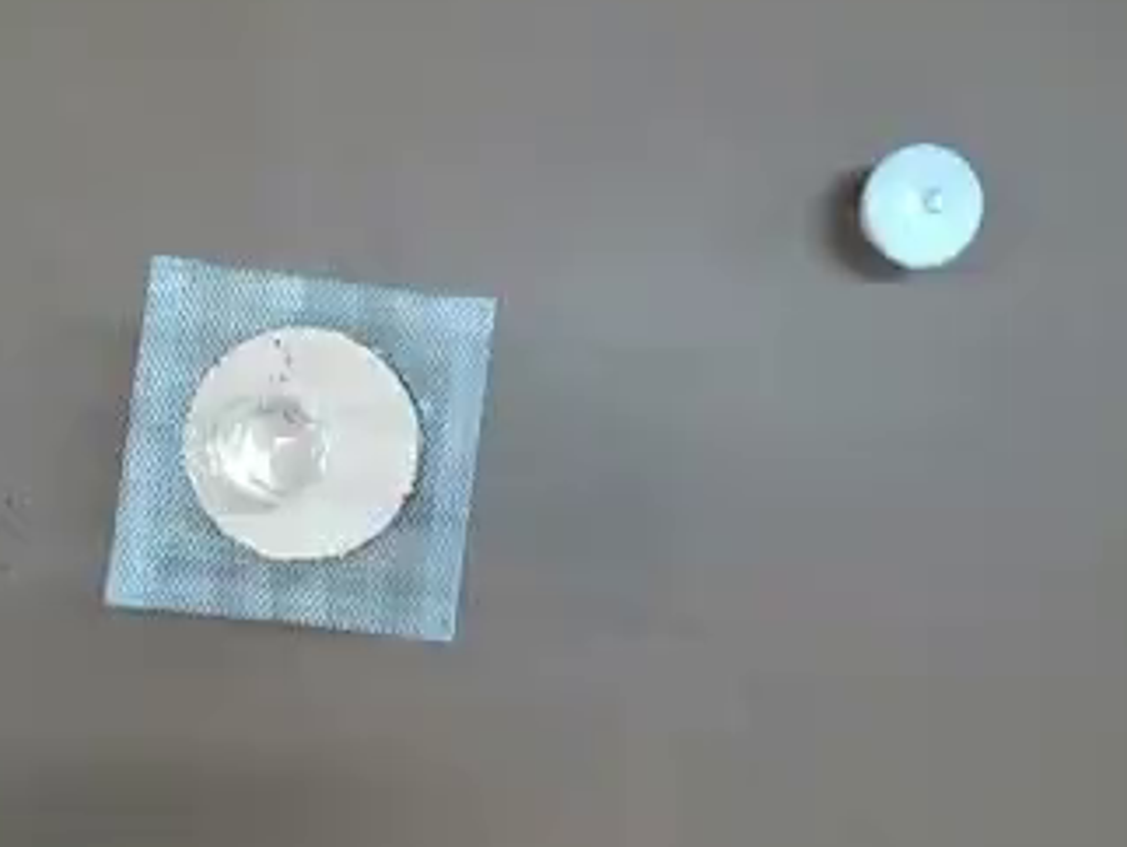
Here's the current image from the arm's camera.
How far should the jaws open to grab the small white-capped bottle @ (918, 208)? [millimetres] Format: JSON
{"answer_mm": 52}
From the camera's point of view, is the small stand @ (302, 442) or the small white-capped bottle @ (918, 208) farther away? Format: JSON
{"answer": "small white-capped bottle"}
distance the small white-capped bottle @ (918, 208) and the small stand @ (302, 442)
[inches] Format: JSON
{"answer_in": 11.5}
